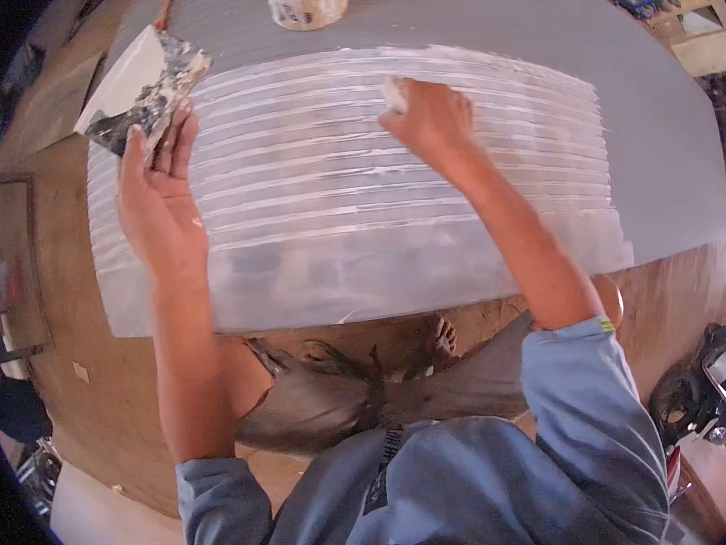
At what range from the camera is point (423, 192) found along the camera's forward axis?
33.5 cm

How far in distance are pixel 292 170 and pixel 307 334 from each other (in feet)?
1.534

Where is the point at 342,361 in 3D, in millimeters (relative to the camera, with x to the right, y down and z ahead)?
(-56, 230, 697)

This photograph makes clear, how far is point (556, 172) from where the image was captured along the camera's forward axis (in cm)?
33.3

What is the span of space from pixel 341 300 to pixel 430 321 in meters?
0.384

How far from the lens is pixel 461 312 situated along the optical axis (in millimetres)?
724

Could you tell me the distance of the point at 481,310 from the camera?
72.7 cm

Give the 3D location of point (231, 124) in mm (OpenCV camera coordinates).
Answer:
(-175, -190, 297)

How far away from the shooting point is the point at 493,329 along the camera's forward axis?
733mm

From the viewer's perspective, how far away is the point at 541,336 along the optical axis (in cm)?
25.1

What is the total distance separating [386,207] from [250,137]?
19.9 cm

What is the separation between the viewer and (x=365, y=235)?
0.344 metres

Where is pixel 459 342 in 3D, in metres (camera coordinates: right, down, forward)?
(0.269, 0.199, 0.738)

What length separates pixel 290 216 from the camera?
32.9 cm

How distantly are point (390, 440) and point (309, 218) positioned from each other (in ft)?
1.000

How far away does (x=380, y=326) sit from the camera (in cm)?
68.5
